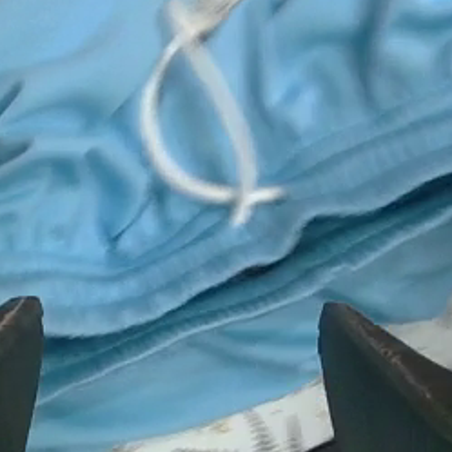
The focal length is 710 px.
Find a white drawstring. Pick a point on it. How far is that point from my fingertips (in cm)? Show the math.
Where the fingertips would meet: pixel (178, 316), depth ≈ 14.9 cm
White drawstring: pixel (242, 195), depth ≈ 30.6 cm
Forward = object depth - fingertip depth = 30.6 - 14.9 = 15.7 cm
Right of the fingertips ≈ 2.6 cm
Down from the fingertips ≈ -3.3 cm
Straight-line distance = √(forward² + right² + down²) = √(15.7² + 2.6² + (-3.3)²) = 16.3 cm
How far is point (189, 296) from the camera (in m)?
0.292
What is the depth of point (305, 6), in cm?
31.7
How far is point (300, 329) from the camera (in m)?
0.360
